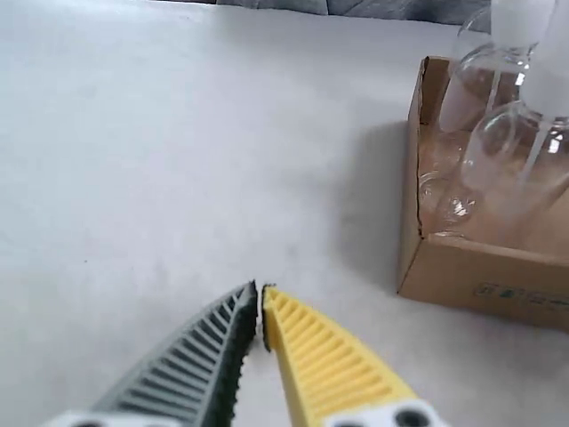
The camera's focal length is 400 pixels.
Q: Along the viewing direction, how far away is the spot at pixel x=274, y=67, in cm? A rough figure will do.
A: 39 centimeters.
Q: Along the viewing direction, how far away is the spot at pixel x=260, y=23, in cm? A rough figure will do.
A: 44 centimeters.
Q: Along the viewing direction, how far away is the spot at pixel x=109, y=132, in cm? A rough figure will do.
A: 33 centimeters.
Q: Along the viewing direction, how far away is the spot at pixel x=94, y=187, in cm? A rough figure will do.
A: 29 centimeters.
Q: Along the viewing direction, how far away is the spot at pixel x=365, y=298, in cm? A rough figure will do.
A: 23 centimeters.
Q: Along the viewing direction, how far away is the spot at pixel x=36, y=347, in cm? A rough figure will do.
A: 21 centimeters.
